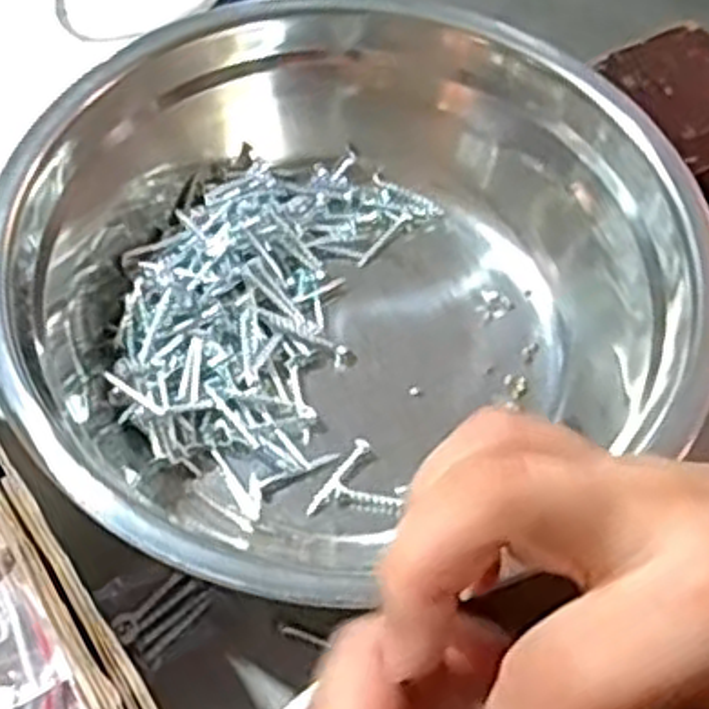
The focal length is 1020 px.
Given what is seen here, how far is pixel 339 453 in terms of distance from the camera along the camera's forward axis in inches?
15.30

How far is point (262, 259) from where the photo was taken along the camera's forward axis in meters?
0.411

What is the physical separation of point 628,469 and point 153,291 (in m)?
0.227

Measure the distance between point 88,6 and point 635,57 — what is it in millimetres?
576

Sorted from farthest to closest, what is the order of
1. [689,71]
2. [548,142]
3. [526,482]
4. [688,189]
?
1. [689,71]
2. [548,142]
3. [688,189]
4. [526,482]

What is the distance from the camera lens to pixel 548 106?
41.2 centimetres

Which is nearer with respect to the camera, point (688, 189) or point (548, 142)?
point (688, 189)

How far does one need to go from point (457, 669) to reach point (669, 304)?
0.188 m

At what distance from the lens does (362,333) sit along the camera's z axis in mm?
420

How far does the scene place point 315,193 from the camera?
0.444m

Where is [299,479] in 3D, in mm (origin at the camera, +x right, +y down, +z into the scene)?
(-21, 46, 382)

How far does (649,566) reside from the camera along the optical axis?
8.18 inches

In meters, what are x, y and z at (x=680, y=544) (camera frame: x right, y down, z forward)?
(0.065, 0.038, 0.208)

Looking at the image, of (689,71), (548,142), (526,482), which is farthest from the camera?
(689,71)

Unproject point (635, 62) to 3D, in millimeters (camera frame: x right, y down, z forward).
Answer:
(249, -259, 916)

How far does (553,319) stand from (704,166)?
54.7 cm

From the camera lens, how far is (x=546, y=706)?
0.675ft

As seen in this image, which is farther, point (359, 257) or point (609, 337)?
point (359, 257)

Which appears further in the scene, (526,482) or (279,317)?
(279,317)

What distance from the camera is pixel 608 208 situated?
40.0 centimetres

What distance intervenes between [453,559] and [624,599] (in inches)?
1.38

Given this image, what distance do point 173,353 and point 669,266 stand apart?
0.615ft

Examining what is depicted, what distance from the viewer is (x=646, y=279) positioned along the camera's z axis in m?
0.386
